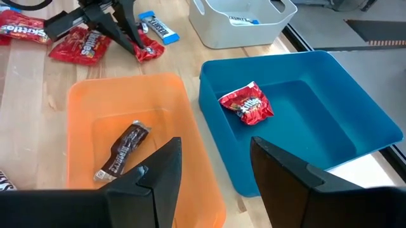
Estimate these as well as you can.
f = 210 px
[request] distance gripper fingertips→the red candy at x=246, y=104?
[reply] 0.221 meters
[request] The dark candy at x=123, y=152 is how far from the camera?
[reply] 0.238 meters
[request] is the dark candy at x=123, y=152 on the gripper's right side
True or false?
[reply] false
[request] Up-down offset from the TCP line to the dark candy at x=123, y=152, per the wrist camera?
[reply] down: 0.071 meters
